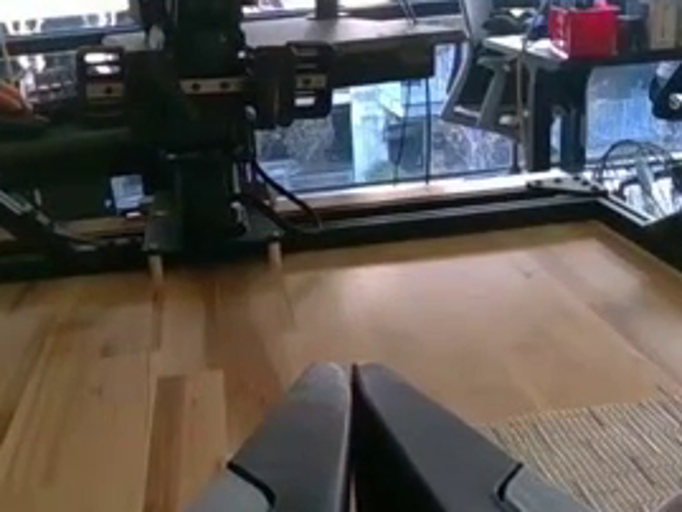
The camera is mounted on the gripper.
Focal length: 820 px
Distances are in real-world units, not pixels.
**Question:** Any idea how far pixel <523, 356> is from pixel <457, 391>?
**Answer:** 6.7 centimeters

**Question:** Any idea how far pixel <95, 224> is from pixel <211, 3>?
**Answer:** 34.4 centimeters

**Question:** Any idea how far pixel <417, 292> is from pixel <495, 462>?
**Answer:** 57.9 centimeters

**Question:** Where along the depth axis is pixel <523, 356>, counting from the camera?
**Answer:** 54.7 centimeters

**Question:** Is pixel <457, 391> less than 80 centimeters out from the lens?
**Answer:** yes

